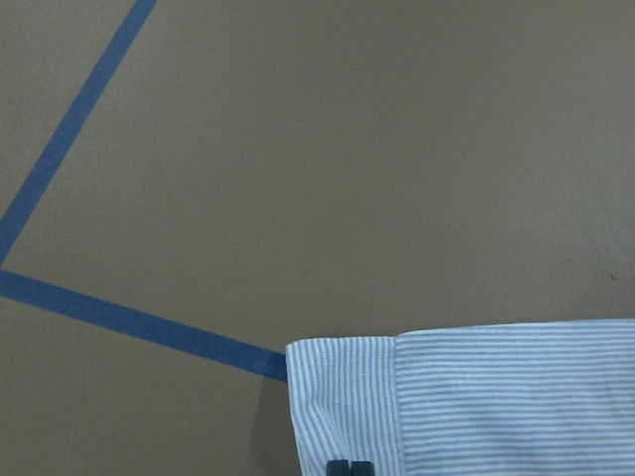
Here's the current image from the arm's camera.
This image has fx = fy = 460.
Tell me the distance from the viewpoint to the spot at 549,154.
0.231 m

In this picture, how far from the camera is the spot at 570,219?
0.217 m

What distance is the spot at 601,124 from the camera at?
0.241 m

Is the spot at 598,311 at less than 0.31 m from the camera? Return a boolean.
true

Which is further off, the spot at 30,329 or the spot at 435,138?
the spot at 435,138

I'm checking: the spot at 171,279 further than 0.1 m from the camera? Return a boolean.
true

